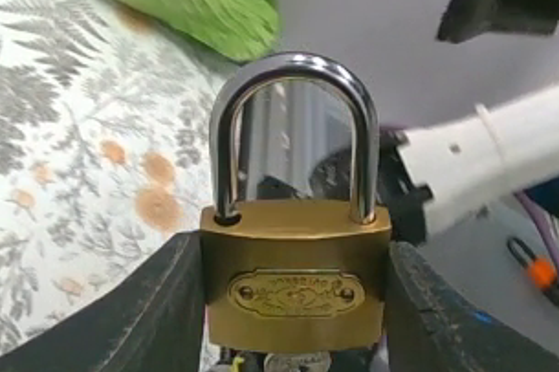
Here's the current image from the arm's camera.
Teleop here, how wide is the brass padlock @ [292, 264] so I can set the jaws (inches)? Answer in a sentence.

Edge to edge, the brass padlock @ [292, 264] spans 1.2 inches.

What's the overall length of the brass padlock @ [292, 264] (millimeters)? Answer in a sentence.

The real-world length of the brass padlock @ [292, 264] comes to approximately 58 millimeters.

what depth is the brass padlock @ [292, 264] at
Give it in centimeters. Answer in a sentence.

The camera sees the brass padlock @ [292, 264] at a depth of 13.5 centimeters.

